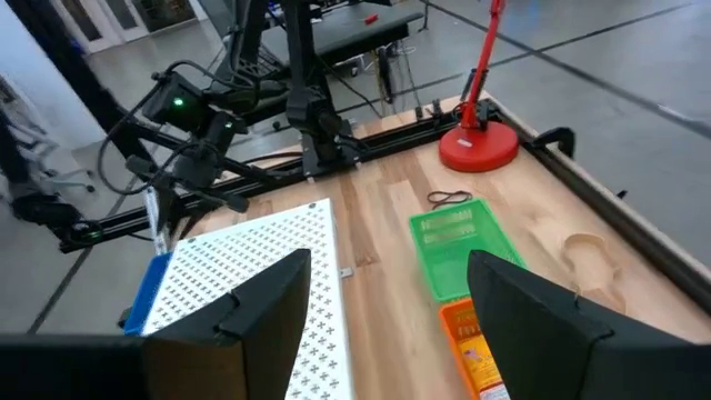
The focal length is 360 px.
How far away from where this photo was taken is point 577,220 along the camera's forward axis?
519mm

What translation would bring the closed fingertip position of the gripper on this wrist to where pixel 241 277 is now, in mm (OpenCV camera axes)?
(-139, 66, 295)

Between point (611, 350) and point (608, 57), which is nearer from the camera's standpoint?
point (611, 350)

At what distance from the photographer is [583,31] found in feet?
10.41

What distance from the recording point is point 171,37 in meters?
5.28

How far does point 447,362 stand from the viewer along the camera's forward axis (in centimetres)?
41.2

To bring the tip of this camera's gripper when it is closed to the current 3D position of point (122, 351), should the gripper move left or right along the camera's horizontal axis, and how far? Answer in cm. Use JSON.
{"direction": "left", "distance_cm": 3.3}

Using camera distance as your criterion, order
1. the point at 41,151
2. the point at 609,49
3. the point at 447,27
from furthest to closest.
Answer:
the point at 447,27
the point at 41,151
the point at 609,49

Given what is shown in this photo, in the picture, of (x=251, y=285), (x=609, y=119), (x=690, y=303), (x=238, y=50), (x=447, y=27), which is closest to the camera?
(x=251, y=285)

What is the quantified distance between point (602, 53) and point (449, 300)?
10.583ft

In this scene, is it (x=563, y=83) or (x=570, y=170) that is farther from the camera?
(x=563, y=83)

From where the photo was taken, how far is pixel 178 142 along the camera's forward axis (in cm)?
70.1

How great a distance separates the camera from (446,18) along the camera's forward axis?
450.0 cm

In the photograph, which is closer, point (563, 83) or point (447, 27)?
point (563, 83)

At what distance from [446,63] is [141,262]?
299.0 centimetres

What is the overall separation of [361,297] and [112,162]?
3782 mm

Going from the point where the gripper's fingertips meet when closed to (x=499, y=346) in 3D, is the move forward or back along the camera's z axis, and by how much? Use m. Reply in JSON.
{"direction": "back", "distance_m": 0.022}

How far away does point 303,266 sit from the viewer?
3.69 inches

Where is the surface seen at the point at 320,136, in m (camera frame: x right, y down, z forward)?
(-0.072, -0.135, 0.738)

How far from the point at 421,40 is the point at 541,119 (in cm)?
224.9

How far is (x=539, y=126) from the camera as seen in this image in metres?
2.26

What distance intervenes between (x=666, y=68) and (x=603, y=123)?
0.81 meters

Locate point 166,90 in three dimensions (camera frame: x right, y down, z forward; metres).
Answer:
(-0.260, -0.153, 0.491)

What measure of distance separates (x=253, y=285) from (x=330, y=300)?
0.922 feet

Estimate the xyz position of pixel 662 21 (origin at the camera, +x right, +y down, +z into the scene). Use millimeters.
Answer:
(2501, -1471, 2921)

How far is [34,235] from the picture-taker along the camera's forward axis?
2.90m

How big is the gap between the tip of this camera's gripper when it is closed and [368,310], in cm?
40.5
